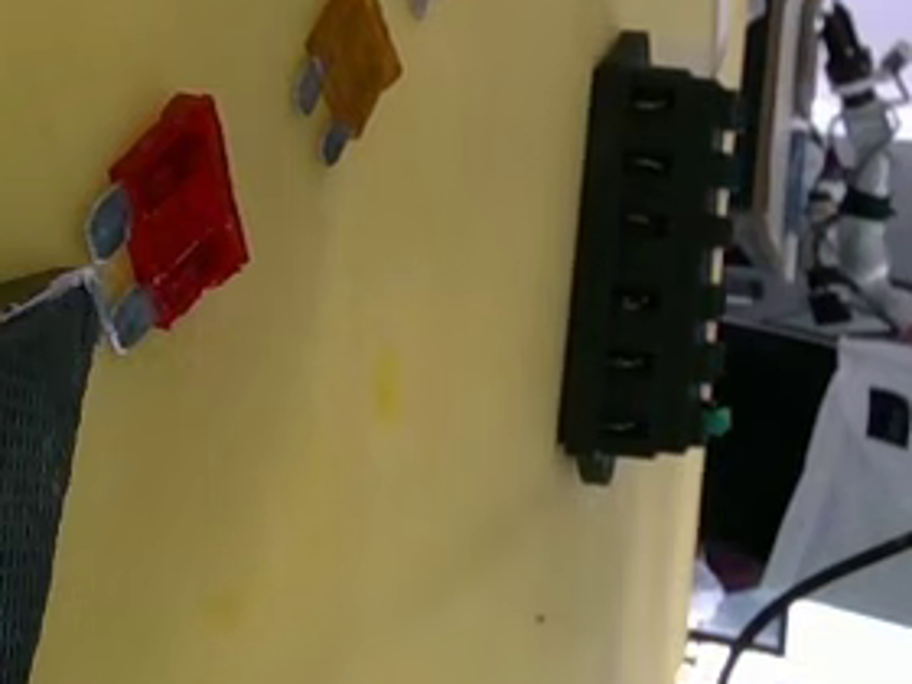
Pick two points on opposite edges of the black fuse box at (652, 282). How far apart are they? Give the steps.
Physical span ≈ 9.4 cm
Edge pixels: (635, 458), (674, 66)
Span in pixels = sqrt((674 - 635)^2 + (458 - 66)^2) = 394 px
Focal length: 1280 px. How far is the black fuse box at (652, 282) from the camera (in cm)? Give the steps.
Distance = focal length * physical span / span in pixels = 1280 * 9.4 / 394 = 30.5 cm
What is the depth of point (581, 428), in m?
0.302
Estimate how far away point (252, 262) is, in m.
0.140
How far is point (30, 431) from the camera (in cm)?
8.4
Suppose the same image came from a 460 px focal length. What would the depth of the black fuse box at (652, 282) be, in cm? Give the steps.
Distance = focal length * physical span / span in pixels = 460 * 9.4 / 394 = 11.0 cm
